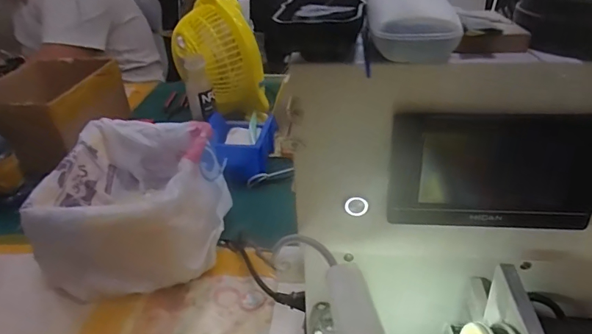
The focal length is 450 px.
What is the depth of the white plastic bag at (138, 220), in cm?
67.3
